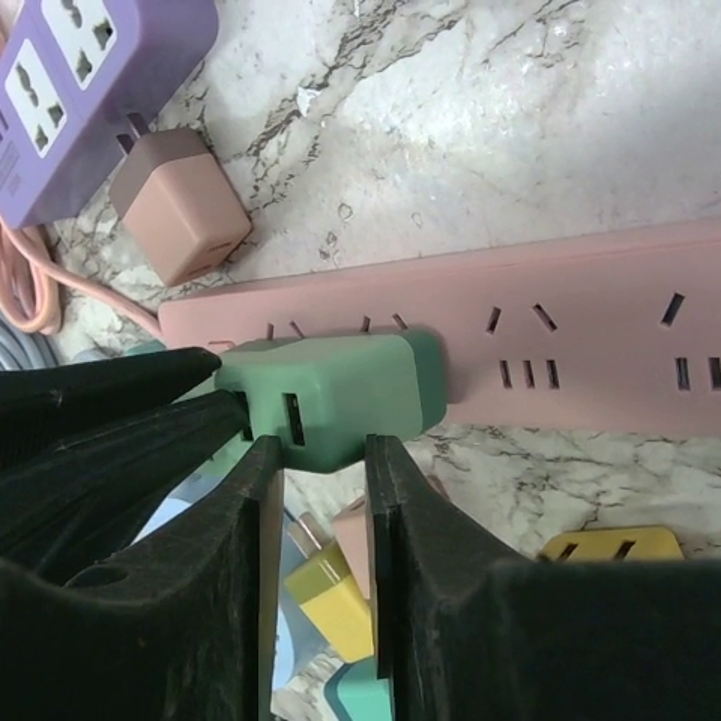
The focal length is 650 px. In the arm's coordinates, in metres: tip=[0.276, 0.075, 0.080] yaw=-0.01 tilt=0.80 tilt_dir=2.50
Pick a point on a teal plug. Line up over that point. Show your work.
Teal plug: pixel (325, 389)
Going straight down, the gripper lands at: (329, 445)
Offset right in the image ≈ 0.001 m
Offset up in the image ≈ 0.015 m
Image right, in the arm's axes = (cos(yaw), sin(yaw)) = (cos(-0.01), sin(-0.01)) = (1.000, -0.010)
Image up, in the arm's axes = (-sin(yaw), cos(yaw)) = (0.010, 1.000)
Move = offset right · image right + offset up · image up = 0.001 · (1.000, -0.010) + 0.015 · (0.010, 1.000) = (0.001, 0.015) m
Target = tip + move = (0.276, 0.075) + (0.001, 0.015) = (0.277, 0.090) m
Length of the move = √(0.001² + 0.015²) = 0.015 m
Lined up before the move (within 0.02 m)? 0.015 < 0.02, so yes
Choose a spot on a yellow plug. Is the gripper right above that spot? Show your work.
Yellow plug: pixel (613, 539)
Going straight down, the gripper lands at: (329, 445)
Offset right in the image ≈ 0.049 m
Offset up in the image ≈ -0.045 m
Image right, in the arm's axes = (cos(yaw), sin(yaw)) = (cos(-0.01), sin(-0.01)) = (1.000, -0.010)
Image up, in the arm's axes = (-sin(yaw), cos(yaw)) = (0.010, 1.000)
Move = offset right · image right + offset up · image up = 0.049 · (1.000, -0.010) + (-0.045) · (0.010, 1.000) = (0.049, -0.045) m
Target = tip + move = (0.276, 0.075) + (0.049, -0.045) = (0.325, 0.030) m
Length of the move = √(0.049² + (-0.045)²) = 0.067 m
Lined up (within 0.02 m)? 0.067 ≥ 0.02, so no
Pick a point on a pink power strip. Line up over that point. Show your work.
Pink power strip: pixel (706, 326)
Going straight down, the gripper lands at: (329, 445)
Offset right in the image ≈ 0.064 m
Offset up in the image ≈ 0.032 m
Image right, in the arm's axes = (cos(yaw), sin(yaw)) = (cos(-0.01), sin(-0.01)) = (1.000, -0.010)
Image up, in the arm's axes = (-sin(yaw), cos(yaw)) = (0.010, 1.000)
Move = offset right · image right + offset up · image up = 0.064 · (1.000, -0.010) + 0.032 · (0.010, 1.000) = (0.064, 0.031) m
Target = tip + move = (0.276, 0.075) + (0.064, 0.031) = (0.340, 0.106) m
Length of the move = √(0.064² + 0.031²) = 0.071 m
Lined up before the move (within 0.02 m)? 0.071 ≥ 0.02, so no
